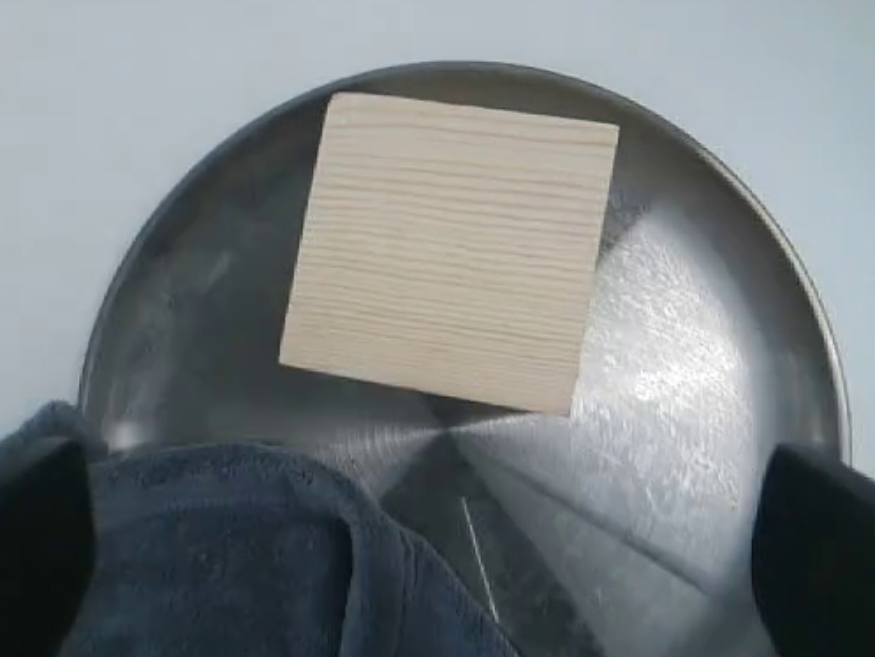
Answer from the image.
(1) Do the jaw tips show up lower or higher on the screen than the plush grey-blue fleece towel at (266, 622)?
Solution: higher
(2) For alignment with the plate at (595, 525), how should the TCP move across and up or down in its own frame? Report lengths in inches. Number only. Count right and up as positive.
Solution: 2.5, -4.0
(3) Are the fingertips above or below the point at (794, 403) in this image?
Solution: below
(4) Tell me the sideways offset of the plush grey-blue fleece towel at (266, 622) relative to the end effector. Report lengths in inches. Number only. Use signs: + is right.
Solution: -2.0
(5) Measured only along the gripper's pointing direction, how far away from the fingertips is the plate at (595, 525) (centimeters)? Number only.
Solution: 15.3
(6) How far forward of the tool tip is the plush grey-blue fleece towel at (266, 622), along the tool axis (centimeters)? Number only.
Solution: 14.3
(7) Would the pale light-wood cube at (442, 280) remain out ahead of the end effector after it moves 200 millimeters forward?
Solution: no
